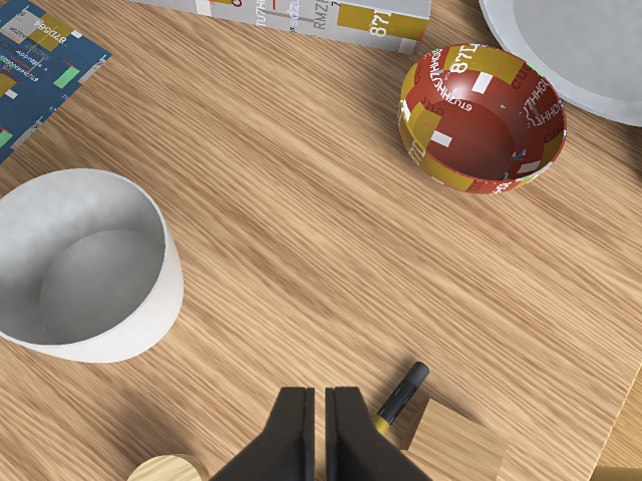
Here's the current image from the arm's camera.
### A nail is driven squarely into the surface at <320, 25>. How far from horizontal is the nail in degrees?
0

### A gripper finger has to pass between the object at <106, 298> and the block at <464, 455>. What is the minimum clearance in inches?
5

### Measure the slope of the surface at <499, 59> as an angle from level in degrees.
86

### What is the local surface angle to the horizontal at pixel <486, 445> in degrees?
0

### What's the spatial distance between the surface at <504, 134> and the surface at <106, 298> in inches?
10

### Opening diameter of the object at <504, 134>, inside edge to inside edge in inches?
4

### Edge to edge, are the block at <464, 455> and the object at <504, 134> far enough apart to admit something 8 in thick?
no

